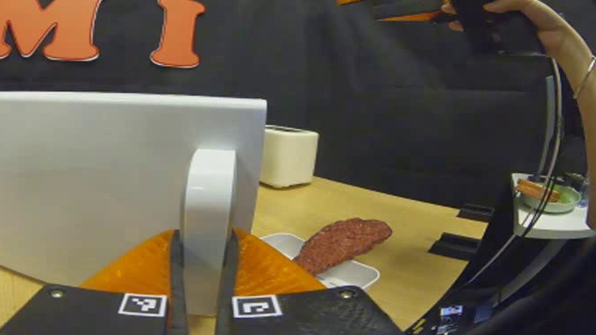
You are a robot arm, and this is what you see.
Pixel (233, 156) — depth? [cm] Approximately 13.8cm.
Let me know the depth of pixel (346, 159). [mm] Somewhere near 1147mm.
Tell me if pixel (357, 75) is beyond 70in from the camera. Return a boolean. false
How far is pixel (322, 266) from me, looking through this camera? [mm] About 278mm from the camera.
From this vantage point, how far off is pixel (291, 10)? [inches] The camera is 42.8in from pixel (291, 10).
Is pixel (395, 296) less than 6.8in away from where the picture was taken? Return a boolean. false
